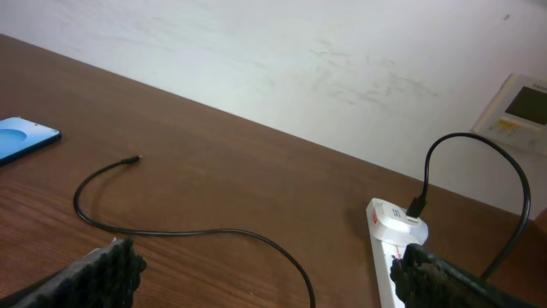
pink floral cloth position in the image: Not visible.
